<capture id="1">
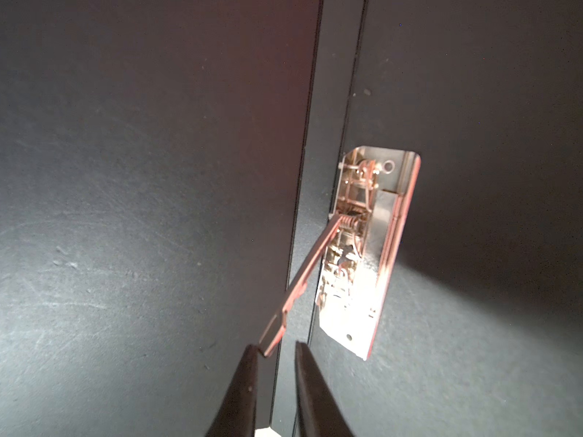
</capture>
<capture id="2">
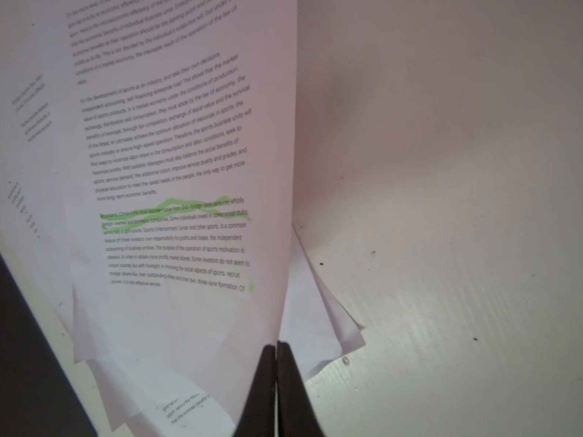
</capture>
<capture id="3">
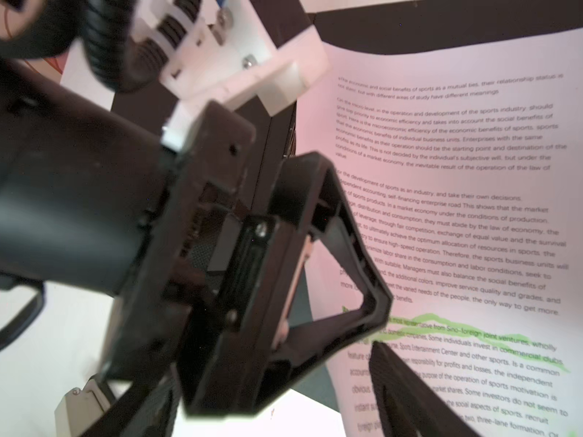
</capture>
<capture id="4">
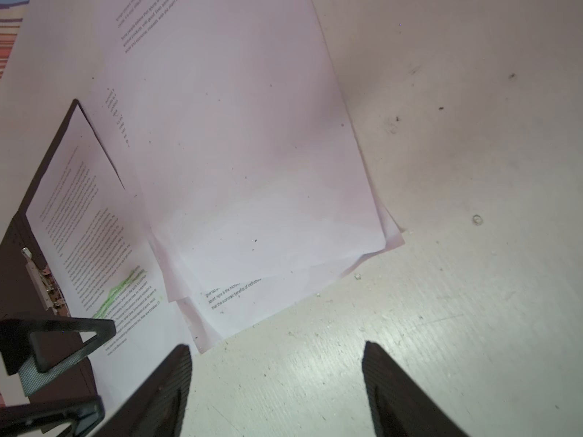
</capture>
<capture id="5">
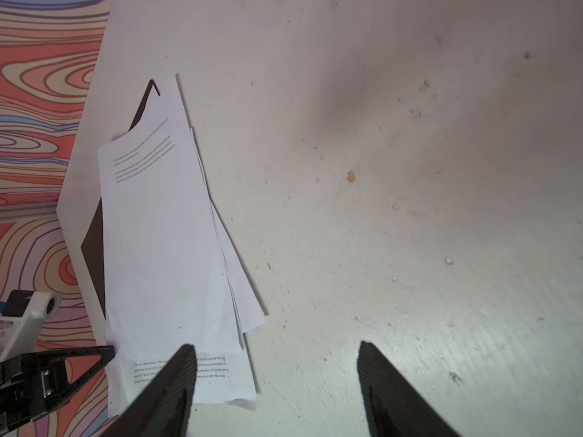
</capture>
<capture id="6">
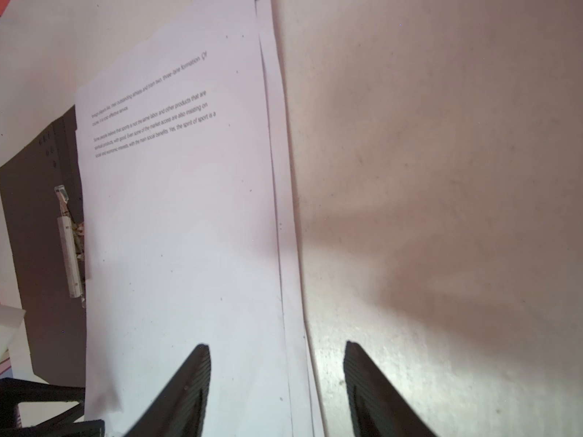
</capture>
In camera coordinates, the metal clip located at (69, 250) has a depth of 21 cm.
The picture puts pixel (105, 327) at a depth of 23 cm.
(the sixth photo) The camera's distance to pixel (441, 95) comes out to 9 cm.
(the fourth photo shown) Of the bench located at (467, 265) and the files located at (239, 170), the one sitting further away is the files.
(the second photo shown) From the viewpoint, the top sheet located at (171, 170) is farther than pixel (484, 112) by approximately 3 cm.
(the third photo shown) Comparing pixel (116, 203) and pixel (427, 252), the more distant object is pixel (427, 252).
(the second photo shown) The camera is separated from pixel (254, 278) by 16 cm.
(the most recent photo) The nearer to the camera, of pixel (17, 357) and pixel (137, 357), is pixel (137, 357).
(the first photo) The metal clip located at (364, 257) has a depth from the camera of 12 cm.
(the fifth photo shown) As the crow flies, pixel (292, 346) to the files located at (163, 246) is 23 cm.
